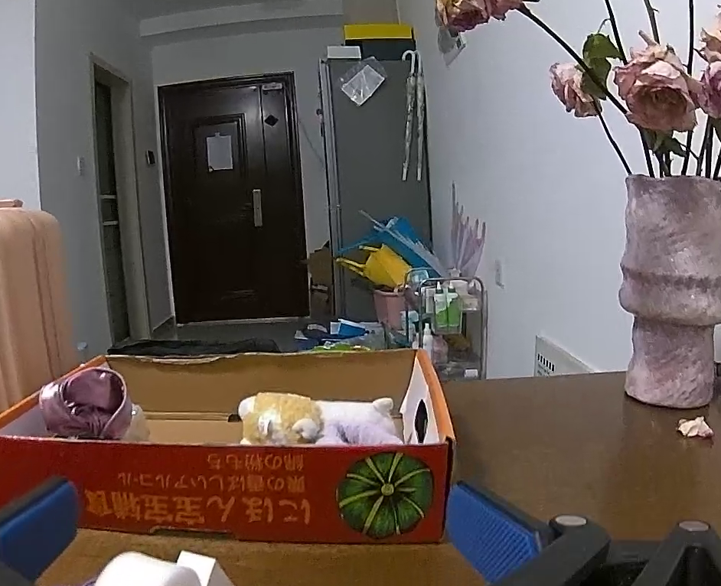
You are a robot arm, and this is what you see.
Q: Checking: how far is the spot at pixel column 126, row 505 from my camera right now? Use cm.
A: 33.1 cm
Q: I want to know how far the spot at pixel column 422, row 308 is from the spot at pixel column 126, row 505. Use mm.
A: 1866 mm
